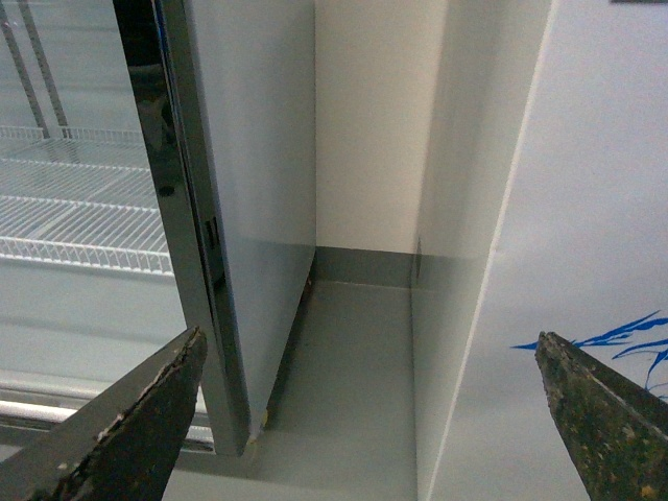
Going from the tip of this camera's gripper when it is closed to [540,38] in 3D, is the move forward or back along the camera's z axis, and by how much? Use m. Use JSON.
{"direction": "forward", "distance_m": 0.129}

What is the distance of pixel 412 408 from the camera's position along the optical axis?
26.93 inches

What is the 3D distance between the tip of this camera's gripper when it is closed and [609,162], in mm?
236

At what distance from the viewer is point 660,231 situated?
27.3 cm

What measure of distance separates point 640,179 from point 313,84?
58.1 cm

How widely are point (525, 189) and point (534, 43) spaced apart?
8.7 cm

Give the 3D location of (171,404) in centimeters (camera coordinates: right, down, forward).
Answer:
(-3.2, 2.9, 8.2)

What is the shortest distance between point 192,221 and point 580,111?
0.290m

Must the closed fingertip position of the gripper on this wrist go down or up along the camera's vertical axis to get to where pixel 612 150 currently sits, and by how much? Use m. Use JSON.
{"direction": "up", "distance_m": 0.085}

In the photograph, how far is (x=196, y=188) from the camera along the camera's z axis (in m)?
0.340

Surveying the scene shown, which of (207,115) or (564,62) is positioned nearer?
(564,62)

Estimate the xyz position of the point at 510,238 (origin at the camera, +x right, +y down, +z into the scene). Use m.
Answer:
(0.125, -0.013, 0.294)

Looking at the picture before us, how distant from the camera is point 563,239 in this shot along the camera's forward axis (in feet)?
0.942

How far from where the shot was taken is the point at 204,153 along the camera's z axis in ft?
1.093

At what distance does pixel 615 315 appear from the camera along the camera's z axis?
0.311 meters

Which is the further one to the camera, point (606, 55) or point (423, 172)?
point (423, 172)

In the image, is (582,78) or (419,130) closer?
(582,78)

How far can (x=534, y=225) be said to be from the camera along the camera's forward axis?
28.5 centimetres

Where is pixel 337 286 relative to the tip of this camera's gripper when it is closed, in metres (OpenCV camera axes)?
(0.000, 0.043, 0.800)

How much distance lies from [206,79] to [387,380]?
57.3cm

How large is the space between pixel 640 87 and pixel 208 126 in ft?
0.947

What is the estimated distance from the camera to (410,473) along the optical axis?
0.590 m

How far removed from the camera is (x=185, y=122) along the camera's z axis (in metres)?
0.308

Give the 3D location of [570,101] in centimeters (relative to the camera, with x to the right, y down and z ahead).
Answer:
(13.8, -9.0, 24.0)

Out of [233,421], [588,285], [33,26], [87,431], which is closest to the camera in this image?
[87,431]

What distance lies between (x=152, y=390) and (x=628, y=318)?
34.8 centimetres

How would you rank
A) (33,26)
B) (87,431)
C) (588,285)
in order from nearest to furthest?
(87,431) < (588,285) < (33,26)
